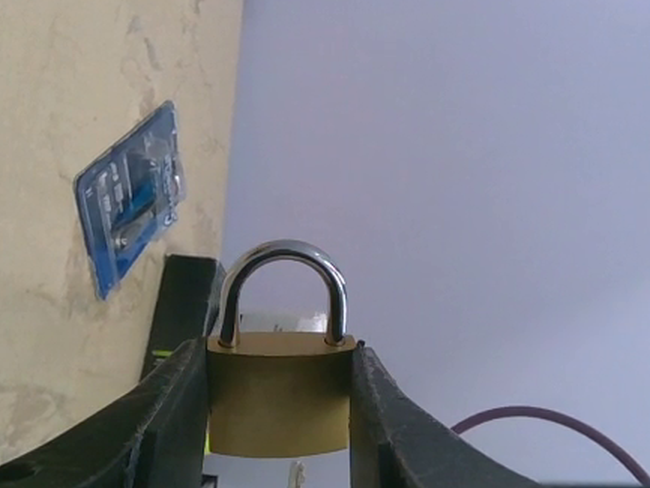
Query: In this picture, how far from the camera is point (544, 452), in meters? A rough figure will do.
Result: Estimated at 0.77 m.
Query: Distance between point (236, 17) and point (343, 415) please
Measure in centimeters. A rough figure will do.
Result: They're about 73 cm apart.
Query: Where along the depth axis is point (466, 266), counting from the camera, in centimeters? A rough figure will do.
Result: I'd estimate 81 cm.
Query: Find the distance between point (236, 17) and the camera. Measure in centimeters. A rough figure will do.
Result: About 78 cm.
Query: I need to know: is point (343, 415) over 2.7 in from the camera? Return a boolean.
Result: True
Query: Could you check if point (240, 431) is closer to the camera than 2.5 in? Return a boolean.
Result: False
